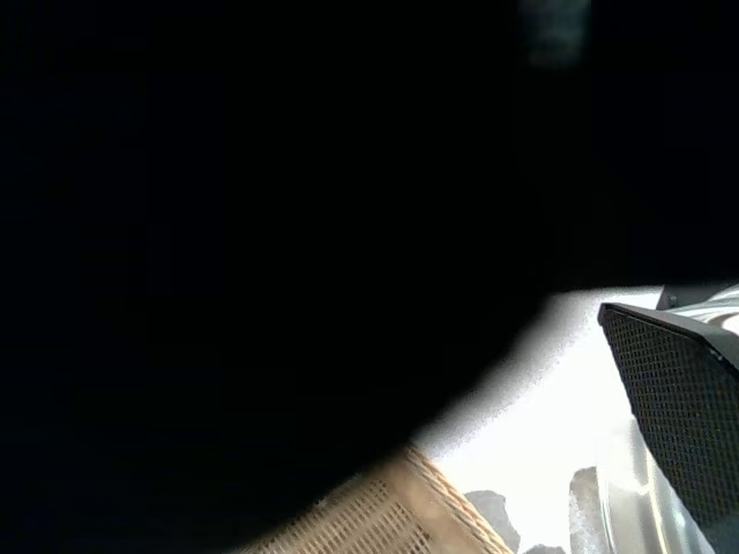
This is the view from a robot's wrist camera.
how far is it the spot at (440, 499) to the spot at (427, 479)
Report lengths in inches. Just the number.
0.7
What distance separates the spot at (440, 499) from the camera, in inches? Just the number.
13.0
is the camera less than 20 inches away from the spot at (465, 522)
Yes
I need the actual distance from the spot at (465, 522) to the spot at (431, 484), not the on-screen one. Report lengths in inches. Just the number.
1.4
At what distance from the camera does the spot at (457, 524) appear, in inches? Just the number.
12.6
